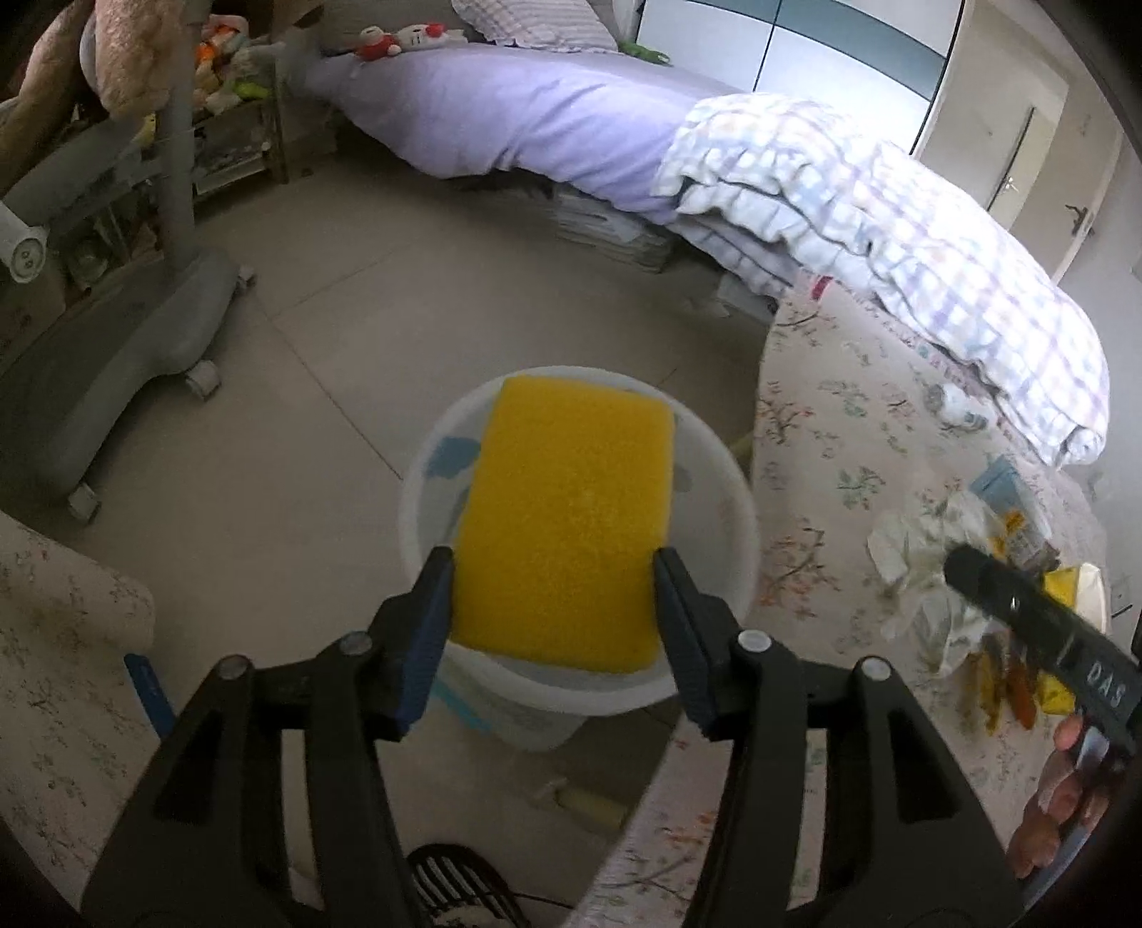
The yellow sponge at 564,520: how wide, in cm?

5.5 cm wide.

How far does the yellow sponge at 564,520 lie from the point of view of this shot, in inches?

I'd estimate 4.5 in.

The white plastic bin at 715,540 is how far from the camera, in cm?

23.7 cm, roughly.

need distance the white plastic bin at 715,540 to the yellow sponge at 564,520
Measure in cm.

Straight line: 15.5 cm.

